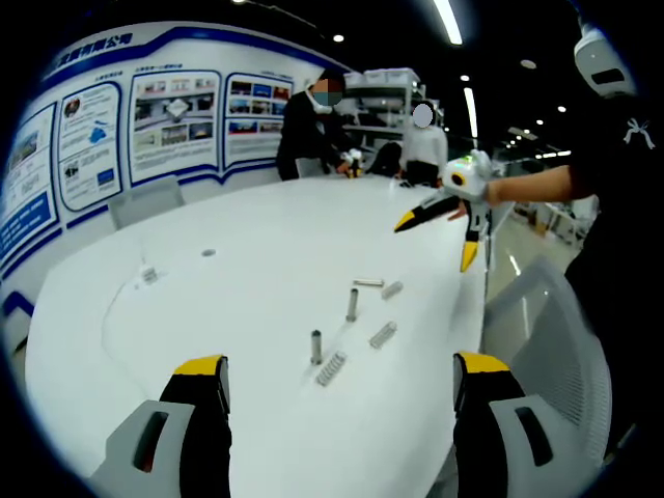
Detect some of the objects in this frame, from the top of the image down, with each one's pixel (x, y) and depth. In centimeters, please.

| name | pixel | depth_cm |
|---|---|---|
| white storage bin | [371, 76] | 193.1 |
| white storage bin | [399, 76] | 174.8 |
| white storage bin | [353, 79] | 206.6 |
| black backpack | [386, 163] | 209.3 |
| gray mesh chair | [305, 167] | 148.2 |
| metal pin | [396, 286] | 41.7 |
| metal pin | [352, 308] | 32.5 |
| metal pin | [378, 340] | 30.3 |
| metal pin | [316, 351] | 25.0 |
| metal spring | [331, 368] | 25.0 |

